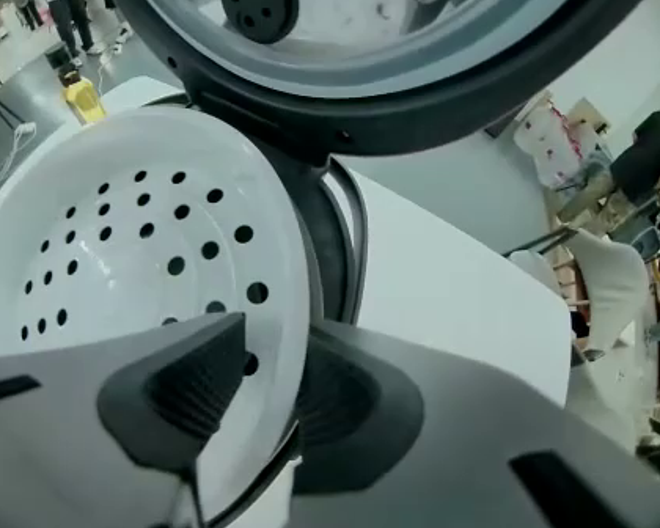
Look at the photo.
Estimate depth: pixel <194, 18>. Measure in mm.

77 mm

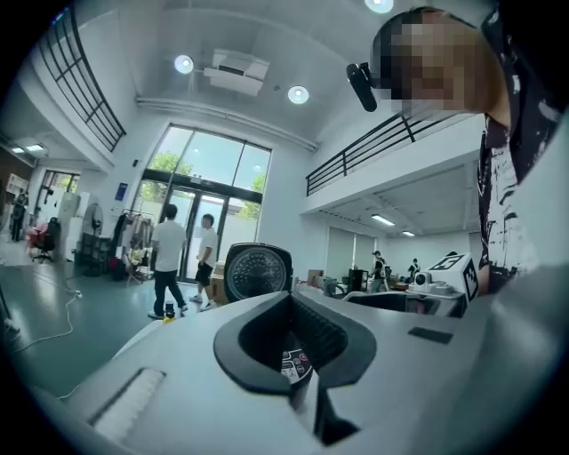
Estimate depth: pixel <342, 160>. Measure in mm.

2901 mm

